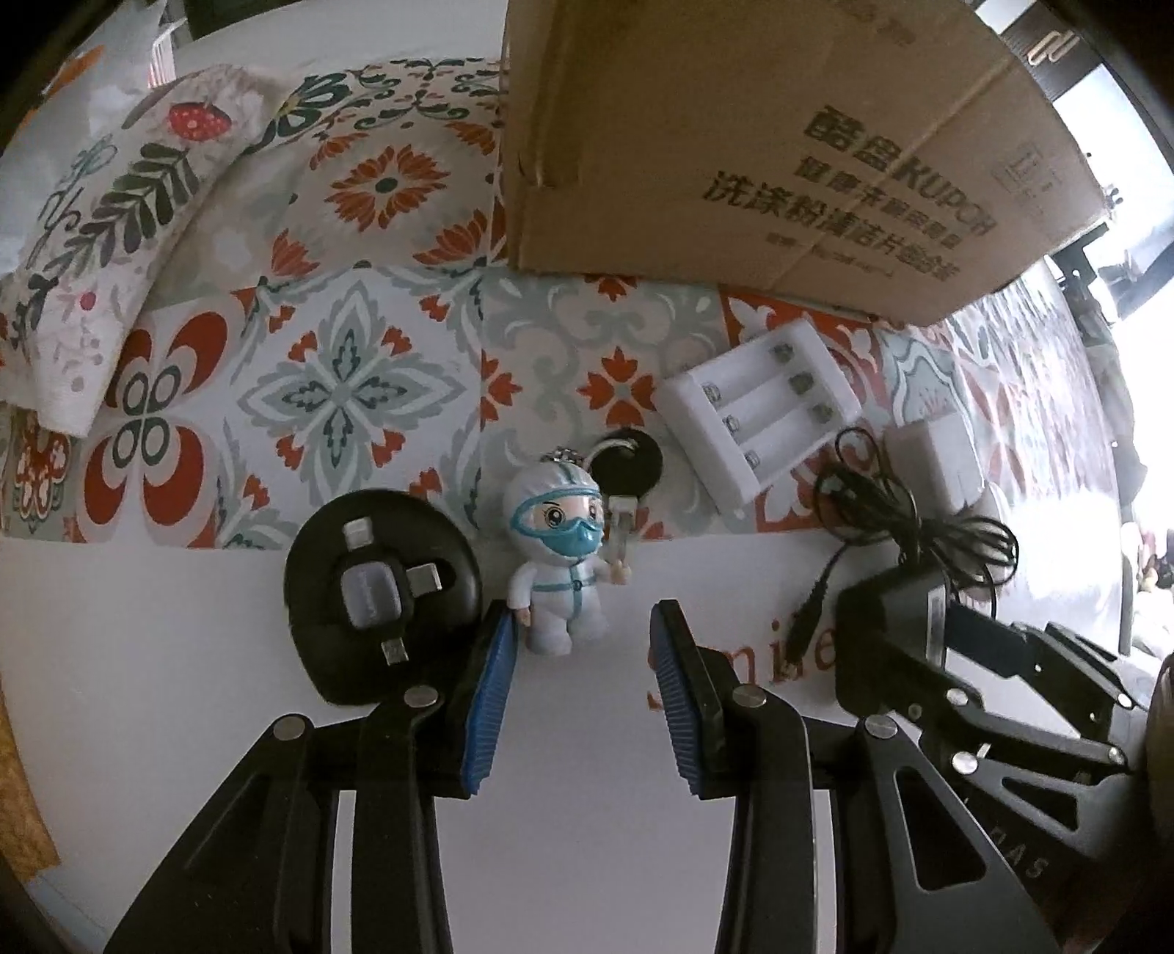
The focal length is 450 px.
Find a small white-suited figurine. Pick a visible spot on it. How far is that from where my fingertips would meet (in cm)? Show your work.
Where the fingertips would meet: at (581, 616), depth ≈ 13.1 cm
Small white-suited figurine: at (552, 505), depth ≈ 11.0 cm
Forward = object depth - fingertip depth = 11.0 - 13.1 = -2.1 cm
Right of the fingertips ≈ -0.7 cm
Down from the fingertips ≈ -3.3 cm
Total distance = √(forward² + right² + down²) = √((-2.1)² + (-0.7)² + (-3.3)²) = 4.0 cm
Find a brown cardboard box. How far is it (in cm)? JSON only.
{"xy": [833, 194], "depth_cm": 9.7}
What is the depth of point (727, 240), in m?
0.126
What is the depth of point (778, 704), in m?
0.072
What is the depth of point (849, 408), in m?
0.148
